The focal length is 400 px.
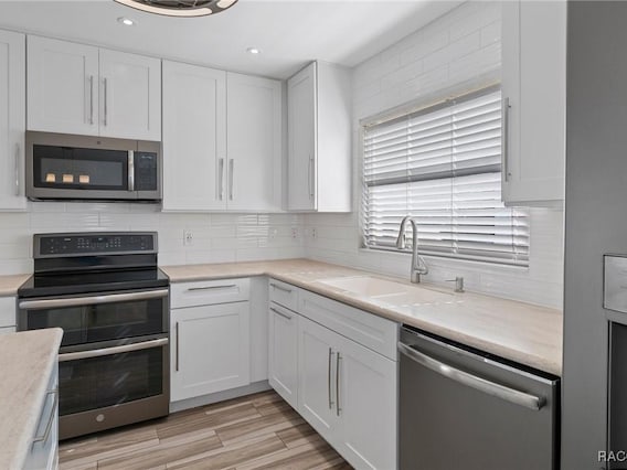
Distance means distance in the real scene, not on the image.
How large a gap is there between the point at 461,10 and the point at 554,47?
985 millimetres

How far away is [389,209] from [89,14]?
6.94ft

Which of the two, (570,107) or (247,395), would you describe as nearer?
(570,107)

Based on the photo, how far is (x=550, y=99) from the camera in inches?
50.7

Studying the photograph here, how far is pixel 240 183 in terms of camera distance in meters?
3.21

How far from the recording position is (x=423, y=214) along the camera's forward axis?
2.43 m

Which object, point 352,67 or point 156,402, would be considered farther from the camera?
point 352,67

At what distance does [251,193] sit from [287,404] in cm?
162

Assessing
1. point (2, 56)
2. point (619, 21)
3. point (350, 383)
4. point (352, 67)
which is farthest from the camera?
point (352, 67)

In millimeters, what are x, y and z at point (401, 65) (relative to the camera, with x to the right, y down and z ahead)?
(562, -1083, 2537)

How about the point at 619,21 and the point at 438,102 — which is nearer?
the point at 619,21

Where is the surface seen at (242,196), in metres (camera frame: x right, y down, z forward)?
(-0.57, -0.31, 3.23)

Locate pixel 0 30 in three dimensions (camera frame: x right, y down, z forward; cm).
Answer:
(-188, -123, 248)

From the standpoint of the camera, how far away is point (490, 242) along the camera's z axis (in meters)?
2.00

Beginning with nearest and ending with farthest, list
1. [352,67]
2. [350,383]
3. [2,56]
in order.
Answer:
[350,383]
[2,56]
[352,67]

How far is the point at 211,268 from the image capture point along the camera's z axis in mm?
3067

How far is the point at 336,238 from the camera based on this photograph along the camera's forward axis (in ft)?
10.7

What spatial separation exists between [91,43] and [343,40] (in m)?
1.66

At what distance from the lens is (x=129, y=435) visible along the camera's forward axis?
245 cm

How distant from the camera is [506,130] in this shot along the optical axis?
1.46m

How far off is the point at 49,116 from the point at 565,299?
296 cm

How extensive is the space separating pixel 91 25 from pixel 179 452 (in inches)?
99.9

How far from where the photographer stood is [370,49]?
2682 mm
